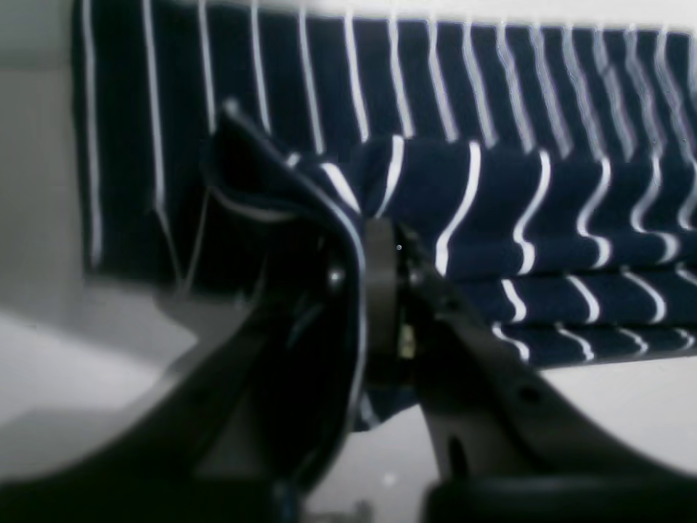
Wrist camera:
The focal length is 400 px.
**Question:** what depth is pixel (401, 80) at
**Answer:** 189 mm

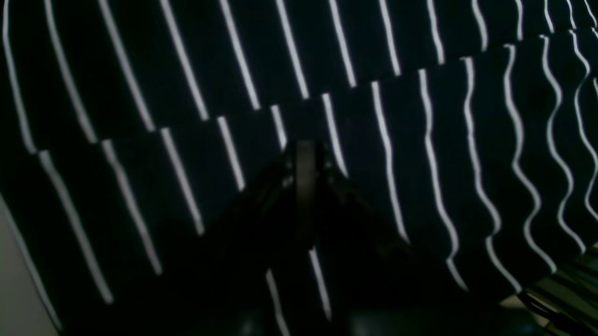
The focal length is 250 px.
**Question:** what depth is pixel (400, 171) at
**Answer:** 156 mm

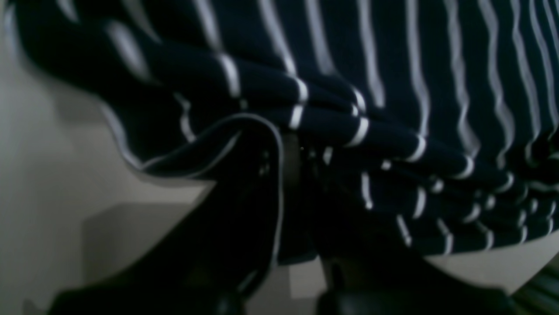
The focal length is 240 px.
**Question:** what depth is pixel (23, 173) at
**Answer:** 88 mm

